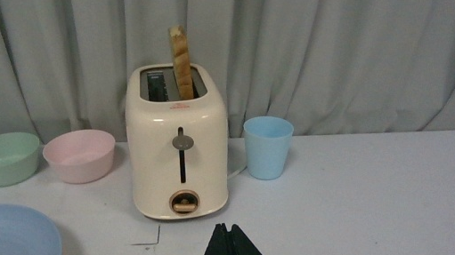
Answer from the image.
In the real world, how wide is the toaster? Tell me briefly.
12 cm or so.

Work out how far the toaster is from the camera's viewpoint. Tell me briefly.
Looks like 41 cm.

Let me know the length of the toaster. Tell me briefly.
close to 18 cm

